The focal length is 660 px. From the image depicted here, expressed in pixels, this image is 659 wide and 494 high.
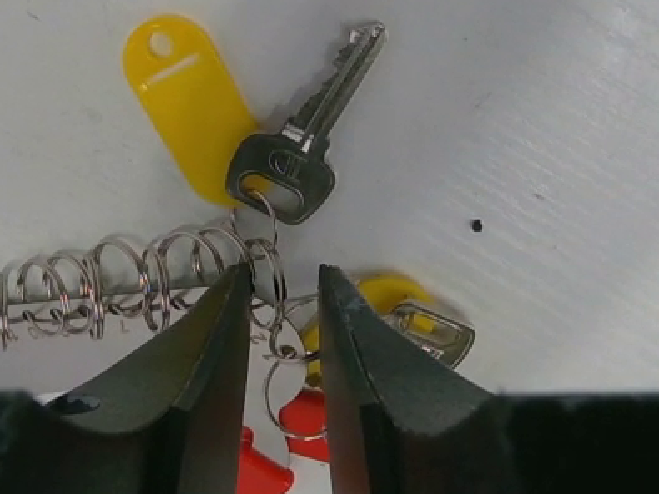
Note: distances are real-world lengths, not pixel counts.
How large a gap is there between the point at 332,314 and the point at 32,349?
4.89 inches

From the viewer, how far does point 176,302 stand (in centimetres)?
17.3

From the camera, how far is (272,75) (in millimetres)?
138

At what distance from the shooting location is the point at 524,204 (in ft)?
0.48

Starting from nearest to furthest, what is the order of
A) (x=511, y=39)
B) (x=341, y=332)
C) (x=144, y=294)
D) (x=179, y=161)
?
(x=341, y=332) < (x=511, y=39) < (x=179, y=161) < (x=144, y=294)

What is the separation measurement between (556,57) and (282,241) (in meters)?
0.07

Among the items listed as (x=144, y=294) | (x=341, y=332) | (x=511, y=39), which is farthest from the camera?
(x=144, y=294)

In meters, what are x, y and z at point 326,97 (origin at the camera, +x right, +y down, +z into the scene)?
(-0.001, -0.032, 0.137)

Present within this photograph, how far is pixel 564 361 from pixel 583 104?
0.07m

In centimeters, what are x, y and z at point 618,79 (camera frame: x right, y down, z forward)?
(5.6, -3.3, 12.8)

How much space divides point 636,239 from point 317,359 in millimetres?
83

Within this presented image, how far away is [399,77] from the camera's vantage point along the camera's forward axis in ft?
0.44

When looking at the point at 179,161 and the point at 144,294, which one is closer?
the point at 179,161

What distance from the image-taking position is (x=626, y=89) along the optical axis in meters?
0.13

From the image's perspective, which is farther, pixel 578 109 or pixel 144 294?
pixel 144 294

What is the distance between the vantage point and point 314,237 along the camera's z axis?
15.9 centimetres

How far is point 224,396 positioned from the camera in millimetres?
100

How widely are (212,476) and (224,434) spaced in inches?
0.51

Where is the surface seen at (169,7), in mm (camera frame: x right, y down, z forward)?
(-35, -51, 134)

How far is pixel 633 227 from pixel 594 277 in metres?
0.01

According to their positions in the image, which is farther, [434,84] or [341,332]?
[434,84]

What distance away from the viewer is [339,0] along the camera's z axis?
0.13 meters

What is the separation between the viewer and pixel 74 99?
149 mm
